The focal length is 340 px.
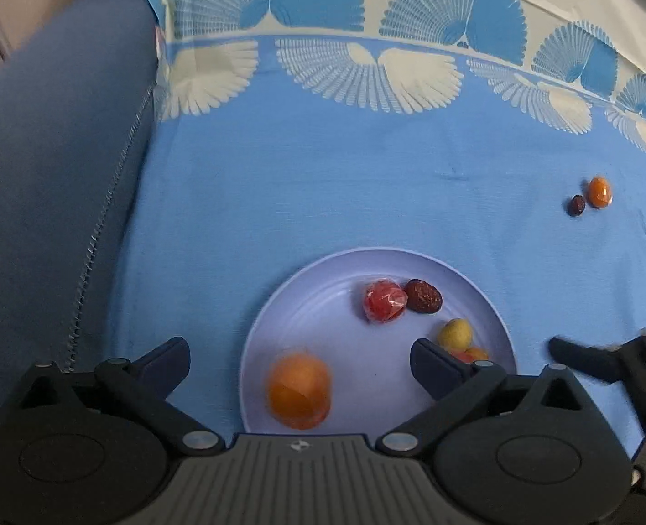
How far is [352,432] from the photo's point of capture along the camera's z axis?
0.210m

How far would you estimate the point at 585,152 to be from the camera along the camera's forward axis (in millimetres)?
383

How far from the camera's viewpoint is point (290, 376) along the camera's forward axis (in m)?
0.206

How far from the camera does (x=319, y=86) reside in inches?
15.58

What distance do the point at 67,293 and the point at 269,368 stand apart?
15.4cm

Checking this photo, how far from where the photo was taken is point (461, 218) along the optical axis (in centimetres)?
31.1

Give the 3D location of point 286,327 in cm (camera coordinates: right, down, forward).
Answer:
(-2.6, 4.6, 23.6)

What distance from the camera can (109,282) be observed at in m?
0.243

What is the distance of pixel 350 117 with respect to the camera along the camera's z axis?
371mm

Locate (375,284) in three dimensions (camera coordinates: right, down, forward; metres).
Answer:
(0.038, 0.016, 0.244)

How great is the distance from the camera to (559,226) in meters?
0.314

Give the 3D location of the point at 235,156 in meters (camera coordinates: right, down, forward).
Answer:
(-0.090, -0.110, 0.333)

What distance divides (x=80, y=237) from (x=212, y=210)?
0.125 m

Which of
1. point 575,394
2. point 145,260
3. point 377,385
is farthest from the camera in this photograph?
point 145,260

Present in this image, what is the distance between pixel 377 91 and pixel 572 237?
0.983ft

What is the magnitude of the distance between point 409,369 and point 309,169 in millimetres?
210

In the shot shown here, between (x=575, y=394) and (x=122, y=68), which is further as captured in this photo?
(x=122, y=68)

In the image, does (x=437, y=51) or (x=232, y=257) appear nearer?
(x=232, y=257)

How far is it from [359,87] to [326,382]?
36.1 cm

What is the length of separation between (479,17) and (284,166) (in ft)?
1.375

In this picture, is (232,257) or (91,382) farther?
(232,257)

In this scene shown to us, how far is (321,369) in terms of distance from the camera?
0.214 m

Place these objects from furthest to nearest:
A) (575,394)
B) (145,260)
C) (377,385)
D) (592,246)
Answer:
(592,246) → (145,260) → (377,385) → (575,394)
